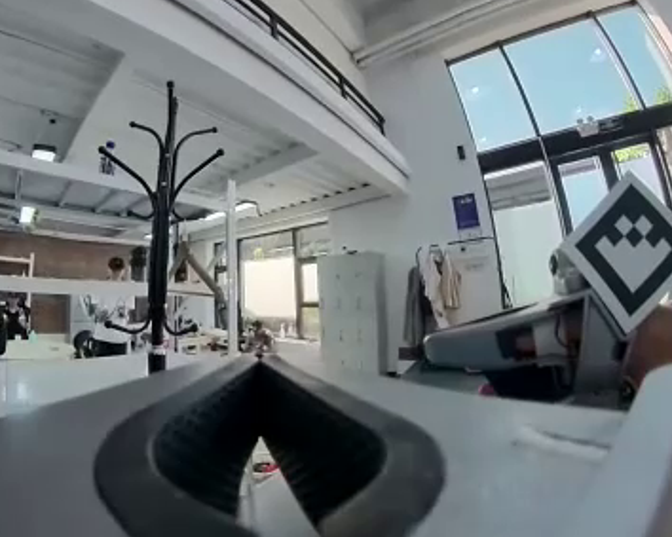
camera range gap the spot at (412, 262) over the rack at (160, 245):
3.28 metres
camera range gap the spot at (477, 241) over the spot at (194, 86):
2.37 metres
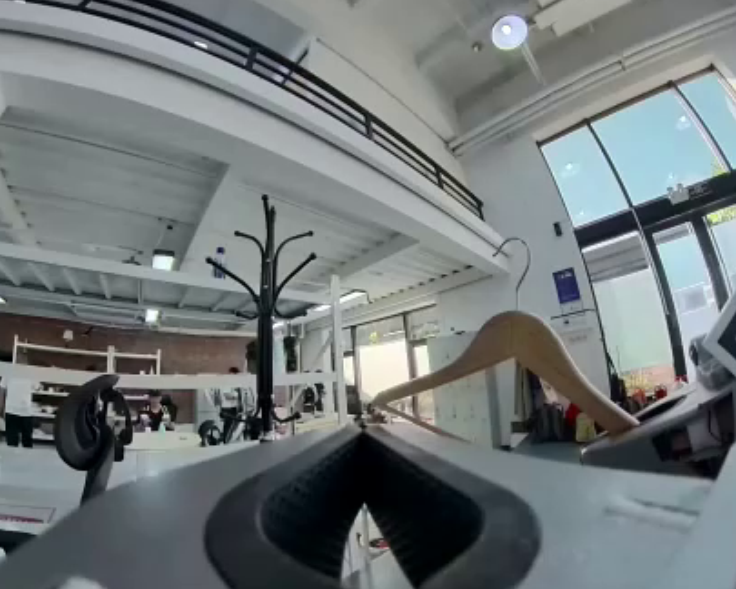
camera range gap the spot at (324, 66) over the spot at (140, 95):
1.67 metres
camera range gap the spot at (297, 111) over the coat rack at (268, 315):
0.57 metres
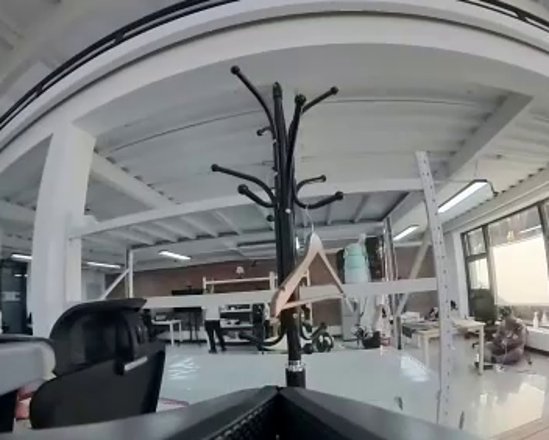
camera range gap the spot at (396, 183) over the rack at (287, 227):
0.37 metres
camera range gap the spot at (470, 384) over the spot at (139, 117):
0.48 metres
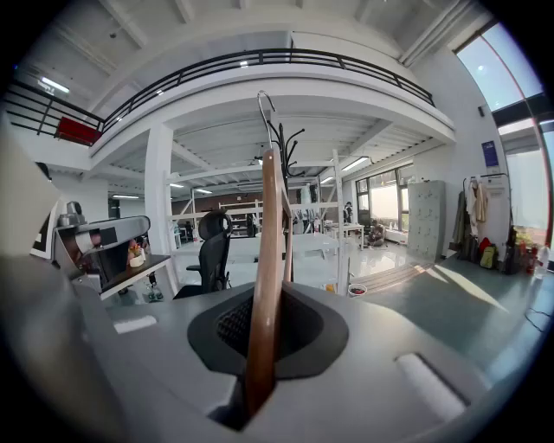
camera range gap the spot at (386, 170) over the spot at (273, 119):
1.76 metres
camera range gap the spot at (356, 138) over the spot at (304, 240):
0.76 metres
